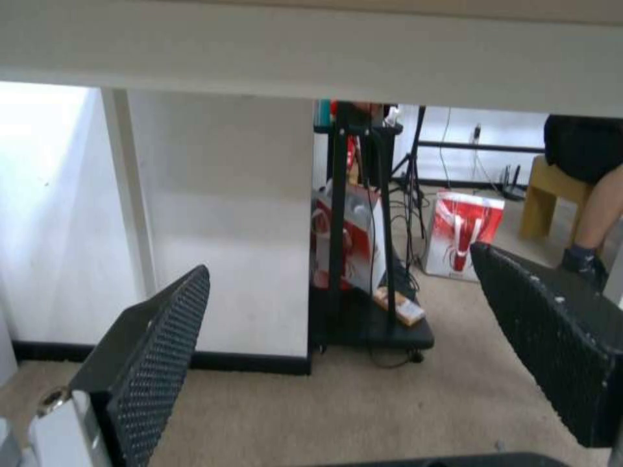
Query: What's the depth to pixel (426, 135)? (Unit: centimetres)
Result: 288.3 centimetres.
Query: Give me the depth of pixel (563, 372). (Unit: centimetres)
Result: 7.9 centimetres.
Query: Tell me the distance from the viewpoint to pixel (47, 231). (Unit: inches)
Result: 34.2 inches.
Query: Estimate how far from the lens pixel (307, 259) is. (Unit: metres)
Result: 0.898 metres.
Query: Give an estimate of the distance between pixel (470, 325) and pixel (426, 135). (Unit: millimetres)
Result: 1909 millimetres.
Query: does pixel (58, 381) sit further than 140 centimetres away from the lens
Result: No.
